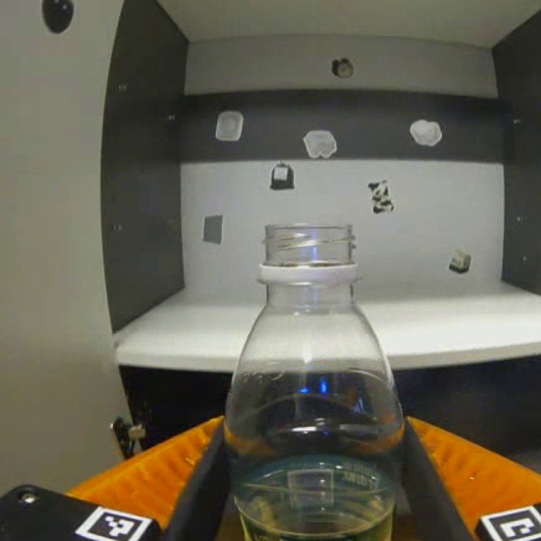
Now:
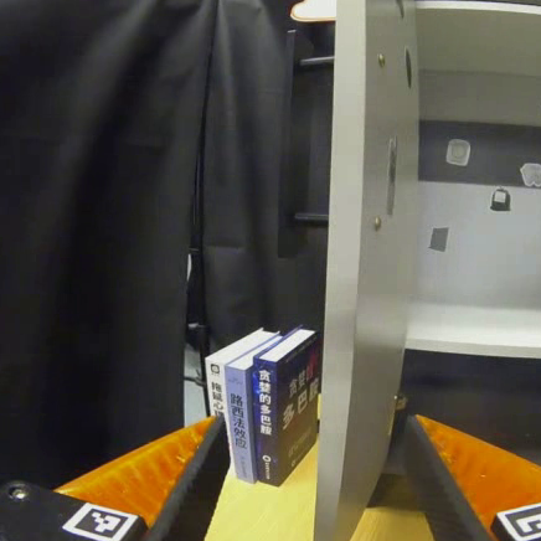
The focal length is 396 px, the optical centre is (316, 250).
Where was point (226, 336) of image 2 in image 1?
hidden
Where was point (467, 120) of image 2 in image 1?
[241, 90]
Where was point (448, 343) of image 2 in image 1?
[164, 355]
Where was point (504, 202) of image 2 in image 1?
[286, 179]
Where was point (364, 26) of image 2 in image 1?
moved
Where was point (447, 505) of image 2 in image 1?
on the gripper
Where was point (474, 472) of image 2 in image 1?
on the gripper
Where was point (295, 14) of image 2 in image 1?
out of view
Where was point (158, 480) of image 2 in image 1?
on the gripper
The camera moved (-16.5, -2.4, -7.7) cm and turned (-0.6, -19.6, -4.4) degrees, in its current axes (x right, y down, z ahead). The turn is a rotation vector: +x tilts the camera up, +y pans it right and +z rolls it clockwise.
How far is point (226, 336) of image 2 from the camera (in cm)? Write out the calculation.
Match in image 1: hidden, so can't triangulate
Depth by eye ≈ 81.1 cm
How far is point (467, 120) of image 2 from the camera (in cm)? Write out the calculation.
Match in image 1: (241, 90)
Lens distortion: too large to triangulate
Depth by eye ≈ 61.2 cm
